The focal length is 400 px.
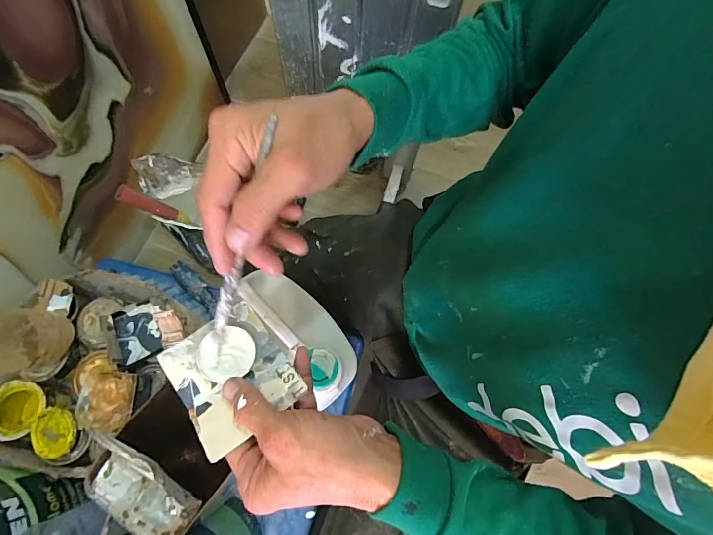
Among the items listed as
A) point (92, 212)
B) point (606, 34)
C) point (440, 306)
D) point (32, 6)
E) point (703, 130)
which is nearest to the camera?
point (703, 130)

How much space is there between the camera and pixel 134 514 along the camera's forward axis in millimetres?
361

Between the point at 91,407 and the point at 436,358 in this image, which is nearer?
the point at 436,358

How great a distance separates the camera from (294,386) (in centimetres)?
28.1

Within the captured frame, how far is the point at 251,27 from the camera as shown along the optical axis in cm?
110.4

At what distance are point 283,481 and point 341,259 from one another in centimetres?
38.5

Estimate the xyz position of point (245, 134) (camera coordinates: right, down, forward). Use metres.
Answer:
(-0.060, -0.072, 0.214)

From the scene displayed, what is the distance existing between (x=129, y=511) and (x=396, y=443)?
274 mm

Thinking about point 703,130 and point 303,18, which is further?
point 303,18

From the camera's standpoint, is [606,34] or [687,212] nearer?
[687,212]

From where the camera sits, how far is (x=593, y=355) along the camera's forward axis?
23.3cm

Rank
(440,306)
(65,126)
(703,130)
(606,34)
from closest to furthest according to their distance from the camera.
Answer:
(703,130)
(606,34)
(440,306)
(65,126)

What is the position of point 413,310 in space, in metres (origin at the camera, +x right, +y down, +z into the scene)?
(0.067, 0.050, 0.462)

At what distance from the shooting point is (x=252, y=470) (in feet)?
0.819

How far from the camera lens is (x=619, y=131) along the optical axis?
205mm

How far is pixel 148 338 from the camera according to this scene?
548 millimetres

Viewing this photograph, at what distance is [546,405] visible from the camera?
272mm

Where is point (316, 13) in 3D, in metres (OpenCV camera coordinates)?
(-0.055, -0.347, 0.541)

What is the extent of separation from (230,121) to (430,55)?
0.171m

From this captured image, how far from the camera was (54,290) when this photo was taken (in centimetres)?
53.0

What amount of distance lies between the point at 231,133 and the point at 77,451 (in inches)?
19.91

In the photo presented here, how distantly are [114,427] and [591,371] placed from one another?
0.520m

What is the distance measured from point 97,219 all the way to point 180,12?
0.383 m
